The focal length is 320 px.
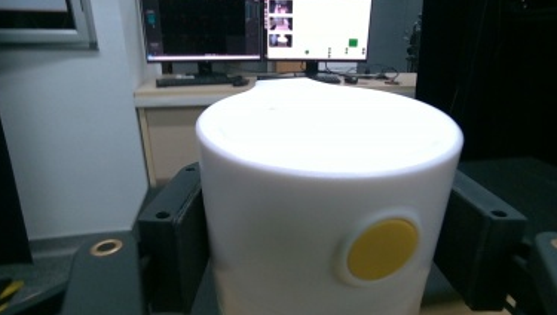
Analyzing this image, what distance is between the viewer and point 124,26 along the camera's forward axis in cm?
137.9

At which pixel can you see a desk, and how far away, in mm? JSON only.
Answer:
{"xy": [181, 94], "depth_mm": 1405}

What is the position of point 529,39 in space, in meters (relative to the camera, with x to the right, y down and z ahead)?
(0.908, -0.428, 1.155)

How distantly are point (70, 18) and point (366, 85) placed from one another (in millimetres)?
1334

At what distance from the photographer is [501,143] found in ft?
4.302

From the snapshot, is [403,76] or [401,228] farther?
[403,76]

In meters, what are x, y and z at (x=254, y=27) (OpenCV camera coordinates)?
(-0.123, -0.672, 1.672)

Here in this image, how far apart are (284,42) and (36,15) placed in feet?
3.566

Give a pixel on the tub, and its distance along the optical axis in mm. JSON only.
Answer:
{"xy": [314, 204], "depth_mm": 58}

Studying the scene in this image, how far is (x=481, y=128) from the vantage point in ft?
4.368

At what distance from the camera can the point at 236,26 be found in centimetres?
165.9

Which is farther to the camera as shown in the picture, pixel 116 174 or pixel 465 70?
pixel 116 174

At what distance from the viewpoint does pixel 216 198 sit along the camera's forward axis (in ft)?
0.226

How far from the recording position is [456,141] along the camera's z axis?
0.067 meters

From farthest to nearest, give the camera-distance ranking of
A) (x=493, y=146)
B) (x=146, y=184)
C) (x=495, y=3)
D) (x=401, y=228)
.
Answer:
1. (x=146, y=184)
2. (x=493, y=146)
3. (x=495, y=3)
4. (x=401, y=228)

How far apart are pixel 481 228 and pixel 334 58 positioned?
1787 millimetres

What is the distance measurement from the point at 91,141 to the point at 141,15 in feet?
2.166

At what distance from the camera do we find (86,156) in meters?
1.467

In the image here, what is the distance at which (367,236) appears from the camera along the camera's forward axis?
0.060 m
